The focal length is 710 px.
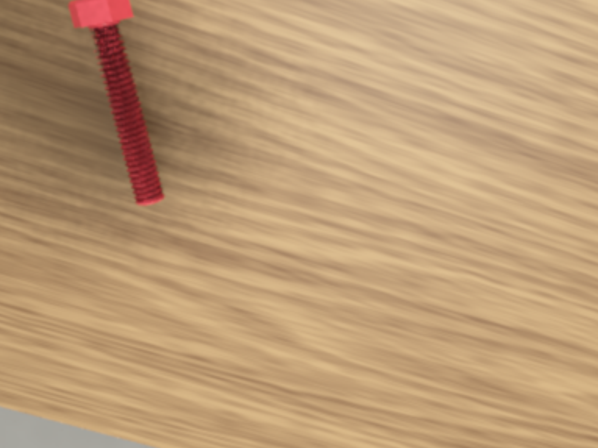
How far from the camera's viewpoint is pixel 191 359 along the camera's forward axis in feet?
1.366

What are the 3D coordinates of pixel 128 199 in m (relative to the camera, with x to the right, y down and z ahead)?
(-0.092, -0.013, 0.383)

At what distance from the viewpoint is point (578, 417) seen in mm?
431

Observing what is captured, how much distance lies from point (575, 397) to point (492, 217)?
0.428 feet

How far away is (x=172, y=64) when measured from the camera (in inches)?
14.15

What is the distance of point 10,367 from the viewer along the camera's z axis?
1.370 ft

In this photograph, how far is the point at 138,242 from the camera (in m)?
0.391

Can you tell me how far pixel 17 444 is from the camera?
0.820 m

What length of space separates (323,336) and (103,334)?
12.8 cm

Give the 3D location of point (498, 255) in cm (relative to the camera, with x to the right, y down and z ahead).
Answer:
(11.0, 1.8, 39.5)

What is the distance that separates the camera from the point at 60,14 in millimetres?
351

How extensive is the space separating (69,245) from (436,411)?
0.237 meters

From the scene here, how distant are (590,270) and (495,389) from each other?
0.089 meters

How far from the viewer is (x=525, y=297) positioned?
15.90 inches

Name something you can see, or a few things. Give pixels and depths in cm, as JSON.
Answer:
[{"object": "bolt", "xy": [121, 89], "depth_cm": 34.6}]
